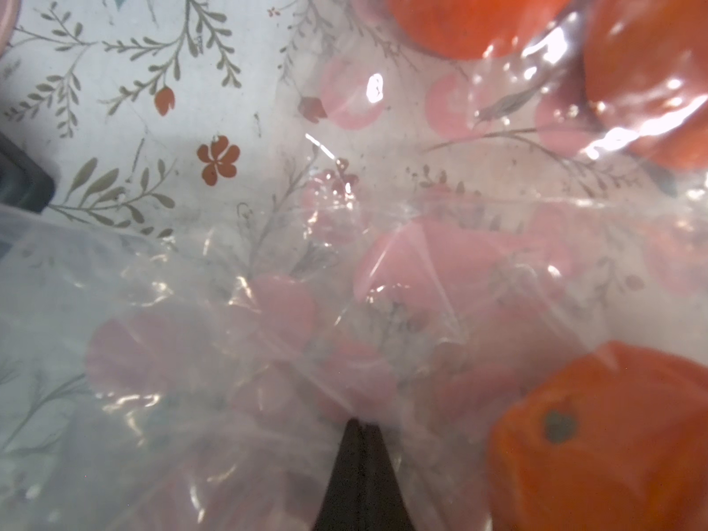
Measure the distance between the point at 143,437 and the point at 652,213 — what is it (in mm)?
186

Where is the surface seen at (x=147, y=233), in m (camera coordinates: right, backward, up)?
(-0.075, -0.110, 0.011)

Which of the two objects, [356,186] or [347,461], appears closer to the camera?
[347,461]

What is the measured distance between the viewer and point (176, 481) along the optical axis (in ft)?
0.33

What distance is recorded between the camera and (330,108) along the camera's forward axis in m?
0.11

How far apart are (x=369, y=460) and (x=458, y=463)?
39 mm

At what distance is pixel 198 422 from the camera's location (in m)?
0.10

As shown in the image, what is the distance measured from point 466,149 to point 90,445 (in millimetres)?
161

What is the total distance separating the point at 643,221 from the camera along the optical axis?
99mm

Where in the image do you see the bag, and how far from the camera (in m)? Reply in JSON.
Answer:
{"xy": [394, 275], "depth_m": 0.103}

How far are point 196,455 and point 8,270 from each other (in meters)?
0.09

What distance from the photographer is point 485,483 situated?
0.310 feet

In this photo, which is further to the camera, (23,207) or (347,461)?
(23,207)

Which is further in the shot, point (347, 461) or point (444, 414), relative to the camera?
point (444, 414)

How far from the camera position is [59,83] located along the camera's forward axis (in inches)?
4.64

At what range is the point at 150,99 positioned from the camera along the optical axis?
11.5 cm

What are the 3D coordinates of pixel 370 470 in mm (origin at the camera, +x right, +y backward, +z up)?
(4, -72, -46)

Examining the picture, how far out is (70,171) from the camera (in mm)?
114
